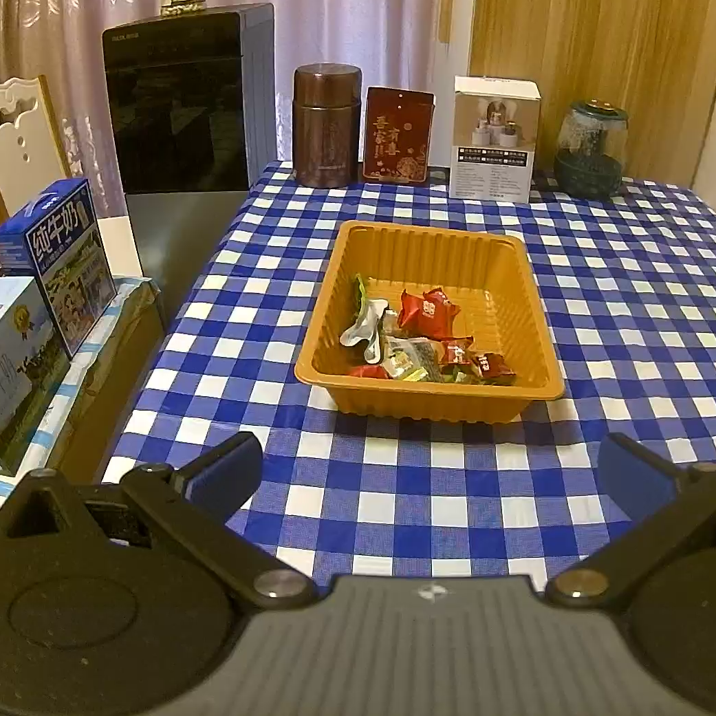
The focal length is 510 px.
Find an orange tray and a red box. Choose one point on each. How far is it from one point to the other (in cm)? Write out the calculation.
Orange tray: pixel (439, 241), depth ~ 61.0 cm
Red box: pixel (399, 135), depth ~ 80.8 cm
Gap across the image ~ 21.5 cm
Depth gap = 80.8 - 61.0 = 19.8 cm
Straight-line distance = sqrt(gap across the image**2 + depth gap**2) = sqrt(21.5**2 + 19.8**2) = 29.2 cm
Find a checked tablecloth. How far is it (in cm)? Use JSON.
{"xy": [686, 317], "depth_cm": 61.2}
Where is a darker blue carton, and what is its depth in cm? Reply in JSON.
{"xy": [60, 262], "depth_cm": 77.4}
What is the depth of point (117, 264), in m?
1.10
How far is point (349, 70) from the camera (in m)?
0.76
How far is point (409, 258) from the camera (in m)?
0.62
